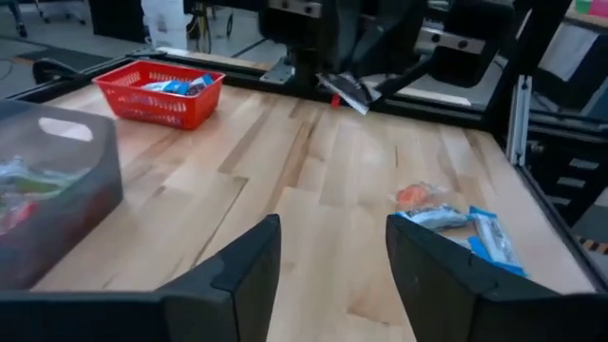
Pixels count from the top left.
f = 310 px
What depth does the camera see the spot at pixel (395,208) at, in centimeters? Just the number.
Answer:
35.4
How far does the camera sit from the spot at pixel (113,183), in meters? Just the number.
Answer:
0.295
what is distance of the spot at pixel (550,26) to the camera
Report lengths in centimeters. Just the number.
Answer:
45.7
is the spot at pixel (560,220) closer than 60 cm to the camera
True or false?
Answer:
True
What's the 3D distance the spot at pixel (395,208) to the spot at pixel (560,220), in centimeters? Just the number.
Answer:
20.3
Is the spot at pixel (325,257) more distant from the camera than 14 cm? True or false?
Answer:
True
